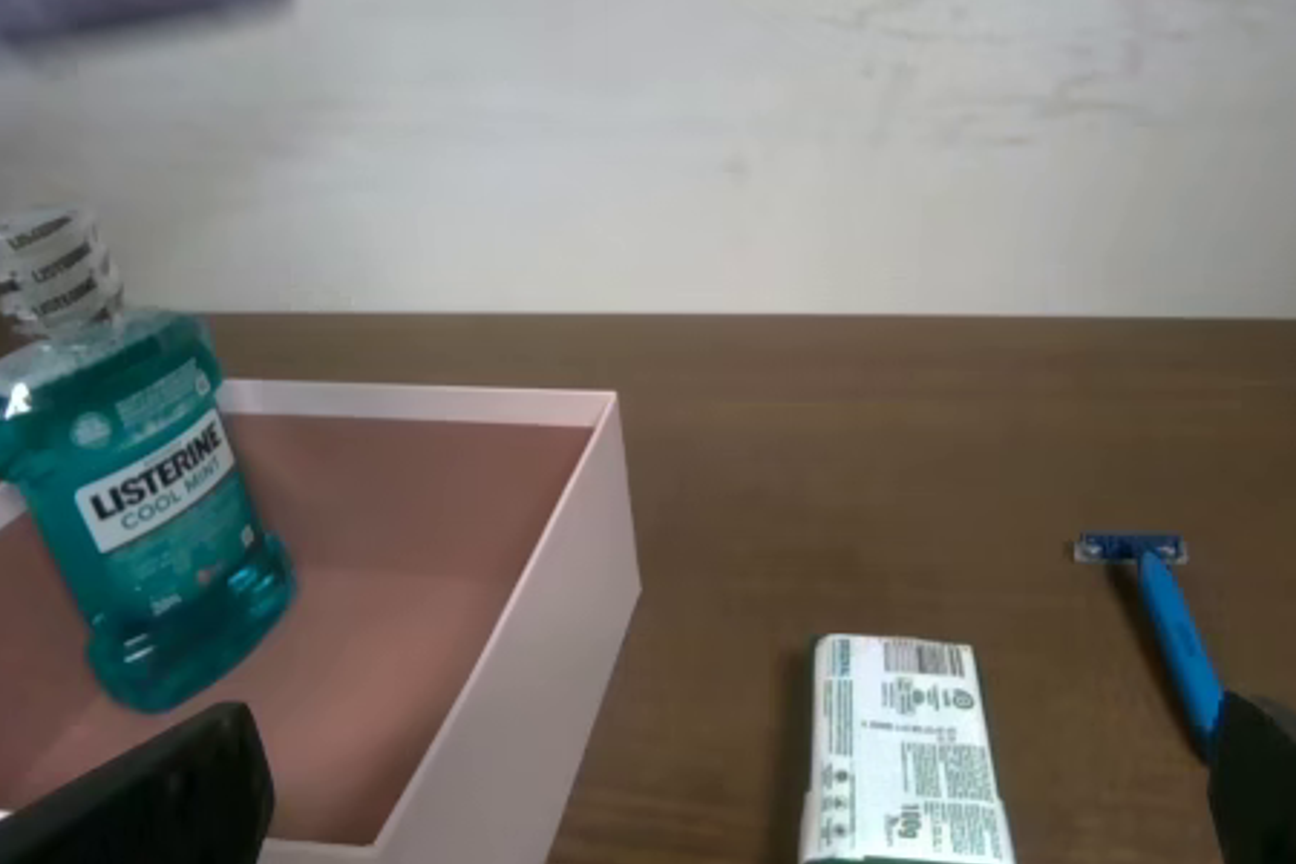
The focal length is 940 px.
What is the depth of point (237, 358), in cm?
61.0
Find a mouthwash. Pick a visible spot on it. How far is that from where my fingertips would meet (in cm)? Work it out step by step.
Where the fingertips would meet: at (712, 754), depth ≈ 9.5 cm
Mouthwash: at (93, 419), depth ≈ 28.4 cm
Forward = object depth - fingertip depth = 28.4 - 9.5 = 18.9 cm
Right of the fingertips ≈ -19.0 cm
Down from the fingertips ≈ -3.2 cm
Distance = √(forward² + right² + down²) = √(18.9² + (-19.0)² + (-3.2)²) = 27.0 cm
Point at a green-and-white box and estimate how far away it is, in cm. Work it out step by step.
Location: (905, 830)
Opposite edges: (811, 774), (995, 787)
Size in the image = √((995 - 811)² + (787 - 774)²) = 184 px
Real size ≈ 5.1 cm
Distance from the camera = focal length × real size / size in the image = 940 × 5.1 / 184 = 26.1 cm
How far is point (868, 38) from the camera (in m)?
0.542
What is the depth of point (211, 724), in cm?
8.6
